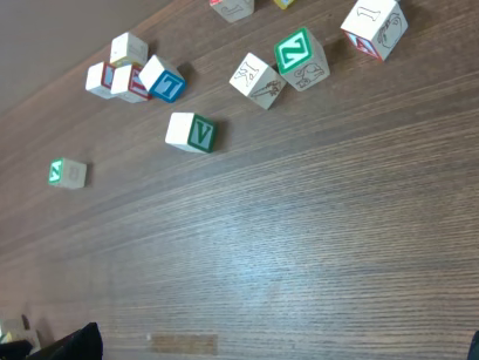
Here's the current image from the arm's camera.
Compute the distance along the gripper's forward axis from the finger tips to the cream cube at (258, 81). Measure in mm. 247 mm.
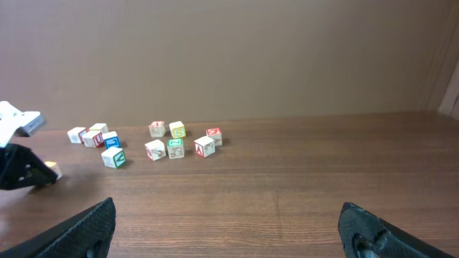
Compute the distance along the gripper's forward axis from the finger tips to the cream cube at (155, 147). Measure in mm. 337 mm.
